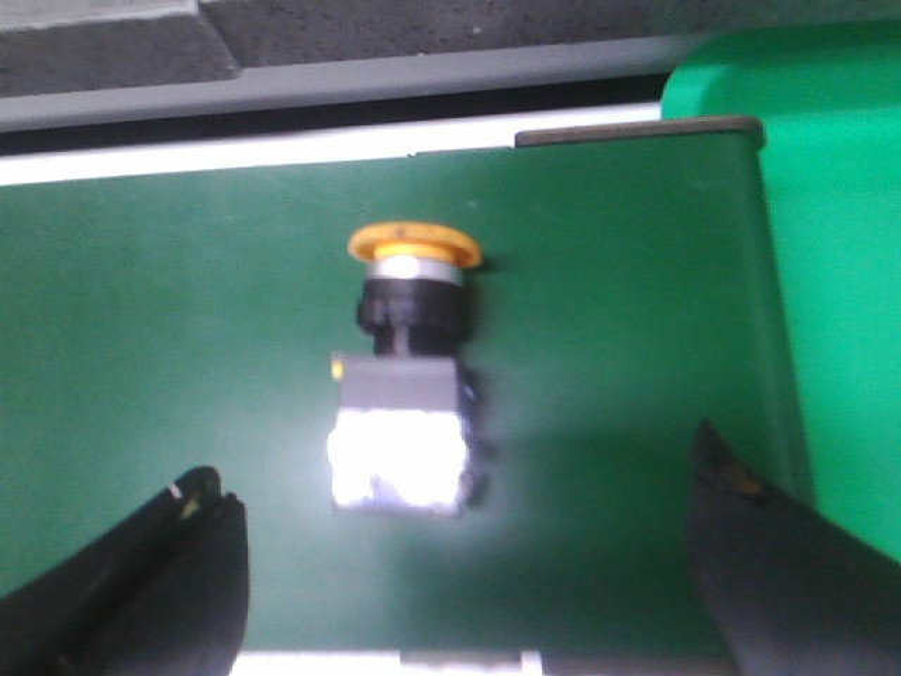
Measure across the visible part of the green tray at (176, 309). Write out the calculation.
Real size ≈ 14.7 cm
Edges: (403, 159), (403, 647)
Size in pixels = 647 - 159 = 488 px
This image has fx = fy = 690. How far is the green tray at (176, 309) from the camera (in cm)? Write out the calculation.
Depth = focal length * real size / size in pixels = 690 * 14.7 / 488 = 20.8 cm
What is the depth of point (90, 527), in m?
0.21
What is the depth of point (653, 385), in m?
0.20
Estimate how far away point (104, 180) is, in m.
0.24
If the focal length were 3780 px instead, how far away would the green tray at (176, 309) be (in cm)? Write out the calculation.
Depth = focal length * real size / size in pixels = 3780 * 14.7 / 488 = 113.9 cm
